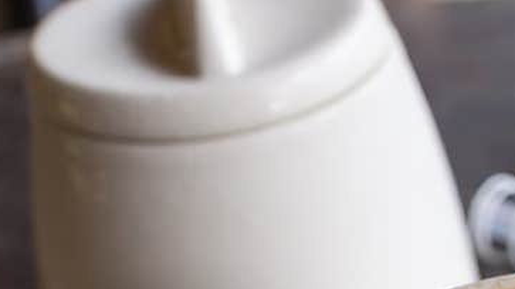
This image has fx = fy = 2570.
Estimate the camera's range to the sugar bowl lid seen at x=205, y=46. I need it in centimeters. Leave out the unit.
45.0
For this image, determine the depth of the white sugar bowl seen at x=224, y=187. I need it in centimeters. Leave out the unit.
45.0
